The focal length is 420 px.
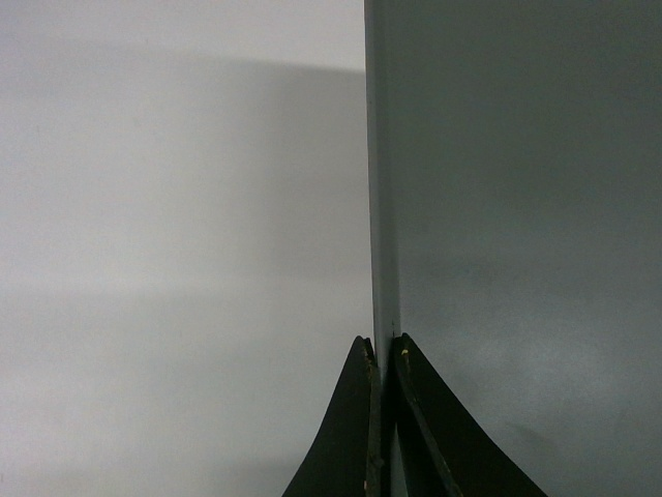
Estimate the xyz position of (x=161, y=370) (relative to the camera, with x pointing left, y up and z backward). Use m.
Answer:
(0.088, -0.056, -0.203)

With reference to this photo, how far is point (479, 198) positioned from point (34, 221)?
22.8 centimetres

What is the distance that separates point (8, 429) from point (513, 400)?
0.713 ft

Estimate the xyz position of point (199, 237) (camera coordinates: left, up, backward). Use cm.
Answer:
(7.9, 1.0, -23.0)

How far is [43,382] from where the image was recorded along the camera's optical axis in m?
0.192

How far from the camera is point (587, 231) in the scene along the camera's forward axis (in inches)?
4.69

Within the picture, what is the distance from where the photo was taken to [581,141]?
0.127 m

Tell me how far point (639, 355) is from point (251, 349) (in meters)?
0.165

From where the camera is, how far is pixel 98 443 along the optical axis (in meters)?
0.188

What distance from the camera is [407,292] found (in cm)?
11.1

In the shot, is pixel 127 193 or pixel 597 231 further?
pixel 127 193

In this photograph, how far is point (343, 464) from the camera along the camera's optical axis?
0.207 feet

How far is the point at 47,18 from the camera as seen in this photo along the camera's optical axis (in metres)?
0.262

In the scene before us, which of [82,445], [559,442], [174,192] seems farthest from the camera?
[174,192]

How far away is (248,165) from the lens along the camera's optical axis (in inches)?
9.74

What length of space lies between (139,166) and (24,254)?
0.074 meters

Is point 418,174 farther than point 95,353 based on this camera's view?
No
